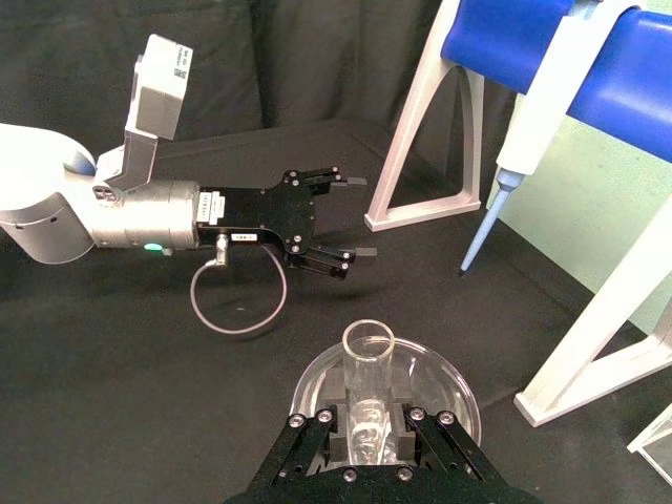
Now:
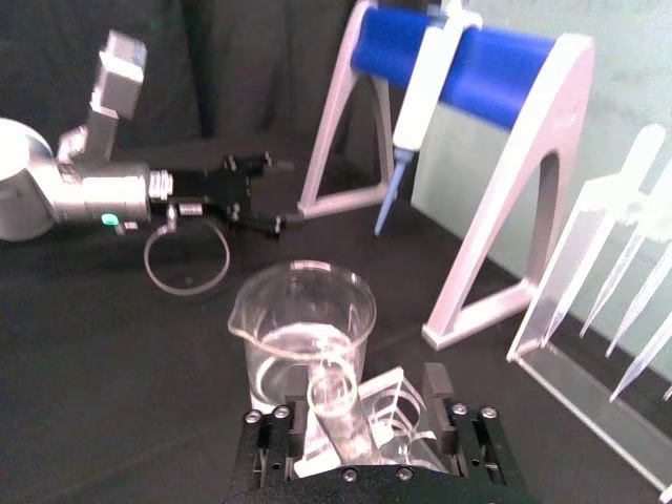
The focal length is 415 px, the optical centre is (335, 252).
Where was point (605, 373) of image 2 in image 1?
out of view
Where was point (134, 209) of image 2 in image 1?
[180, 237]
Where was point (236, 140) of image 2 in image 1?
[299, 129]
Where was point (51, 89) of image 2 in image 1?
[109, 77]
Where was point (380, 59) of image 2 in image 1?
[483, 50]
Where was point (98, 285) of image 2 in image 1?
[143, 307]
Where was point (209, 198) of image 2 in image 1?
[266, 227]
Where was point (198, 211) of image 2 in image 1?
[253, 240]
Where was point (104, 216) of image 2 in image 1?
[146, 245]
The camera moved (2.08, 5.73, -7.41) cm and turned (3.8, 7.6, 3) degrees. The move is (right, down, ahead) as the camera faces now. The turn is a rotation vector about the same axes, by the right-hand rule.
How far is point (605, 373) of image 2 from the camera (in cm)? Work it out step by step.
In image 1: out of view, so can't triangulate
Estimated depth: about 39.8 cm
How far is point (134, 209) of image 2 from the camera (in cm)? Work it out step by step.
In image 1: (180, 237)
Lens distortion: small
Without the rotation = (180, 237) rotated by (-3.8, -7.6, -3) degrees = (114, 275)
Disparity in y = 275 - 209 = 66 px
Pixels from centre = 275 - 252 = 23 px
Depth = (focal length * move down - pixels from centre * move ahead) / disparity = (415 * 5.73 - 23 * (-7.41)) / 66 = (2377.95 - (-170.43)) / 66 = 2548.38 / 66 = 38.6 cm
